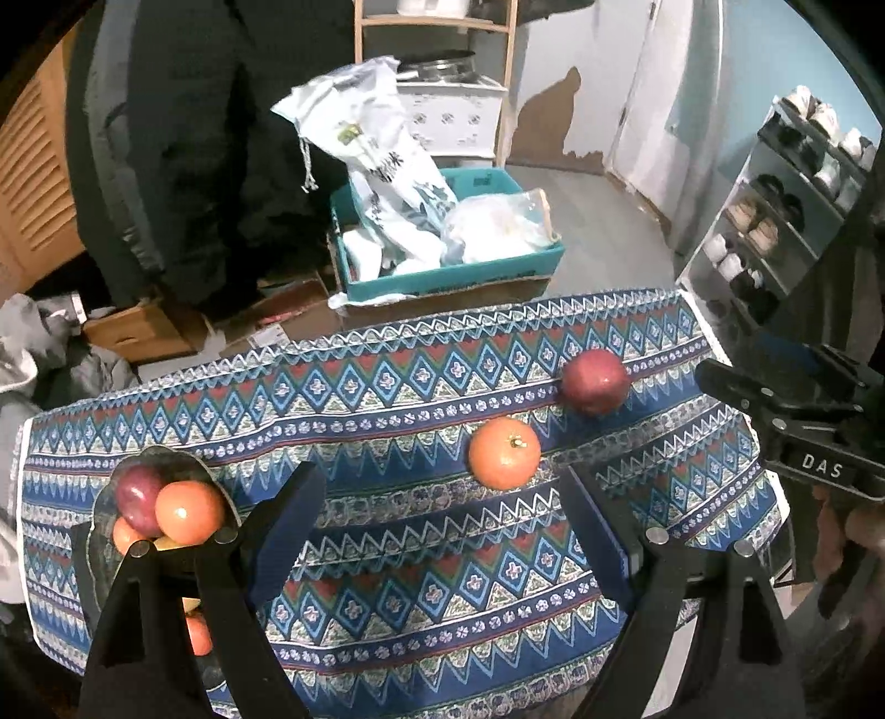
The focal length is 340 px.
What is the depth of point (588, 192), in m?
1.346
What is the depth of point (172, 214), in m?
0.319
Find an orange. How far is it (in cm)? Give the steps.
Position in the image: (504, 452)
Opposite edges: (467, 453), (541, 453)
Size in pixels = 541 - 467 = 74 px
Real size ≈ 6.3 cm
Depth = focal length * real size / size in pixels = 340 * 6.3 / 74 = 28.9 cm
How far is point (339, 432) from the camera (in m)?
0.302
